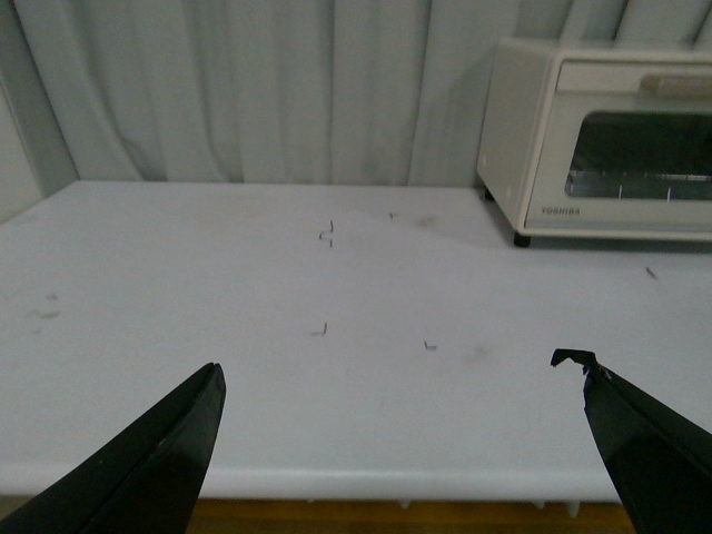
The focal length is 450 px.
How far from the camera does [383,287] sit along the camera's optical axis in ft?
1.64

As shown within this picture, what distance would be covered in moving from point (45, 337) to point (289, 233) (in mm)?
305

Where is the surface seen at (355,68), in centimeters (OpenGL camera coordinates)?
(0.0, 28.2, -60.8)

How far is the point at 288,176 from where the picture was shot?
0.70m

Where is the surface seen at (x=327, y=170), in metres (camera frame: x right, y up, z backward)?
(-0.044, 0.160, -0.692)

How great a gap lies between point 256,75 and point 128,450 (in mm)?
630

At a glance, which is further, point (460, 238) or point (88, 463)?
point (460, 238)

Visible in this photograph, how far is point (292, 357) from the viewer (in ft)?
1.30

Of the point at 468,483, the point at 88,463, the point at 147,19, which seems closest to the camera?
the point at 88,463

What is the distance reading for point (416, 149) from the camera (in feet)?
2.20

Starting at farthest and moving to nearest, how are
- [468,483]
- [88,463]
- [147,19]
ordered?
[147,19] → [468,483] → [88,463]

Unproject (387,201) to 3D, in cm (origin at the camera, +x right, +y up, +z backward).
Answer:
(5.1, 11.3, -70.3)

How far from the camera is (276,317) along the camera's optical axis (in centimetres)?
44.6

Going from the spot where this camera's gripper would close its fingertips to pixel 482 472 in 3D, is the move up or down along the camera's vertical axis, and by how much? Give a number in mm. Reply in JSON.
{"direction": "down", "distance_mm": 117}

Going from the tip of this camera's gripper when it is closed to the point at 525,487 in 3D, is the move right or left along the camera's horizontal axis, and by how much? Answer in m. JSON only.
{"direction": "right", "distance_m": 0.106}

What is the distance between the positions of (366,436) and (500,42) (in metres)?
0.53

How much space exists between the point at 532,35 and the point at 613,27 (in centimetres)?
10.7

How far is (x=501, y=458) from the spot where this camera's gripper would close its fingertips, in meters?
0.26

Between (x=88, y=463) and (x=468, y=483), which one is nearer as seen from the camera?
(x=88, y=463)

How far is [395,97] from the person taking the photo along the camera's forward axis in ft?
2.07

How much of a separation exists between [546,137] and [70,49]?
2.024 feet

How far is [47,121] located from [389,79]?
505 millimetres

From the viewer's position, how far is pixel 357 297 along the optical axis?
0.48 m

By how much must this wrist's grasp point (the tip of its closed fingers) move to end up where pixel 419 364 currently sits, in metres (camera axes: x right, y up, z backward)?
(0.048, -0.059, -0.291)

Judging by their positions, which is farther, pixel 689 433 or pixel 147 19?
pixel 147 19

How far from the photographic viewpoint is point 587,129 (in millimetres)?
474

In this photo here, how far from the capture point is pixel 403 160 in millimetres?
684
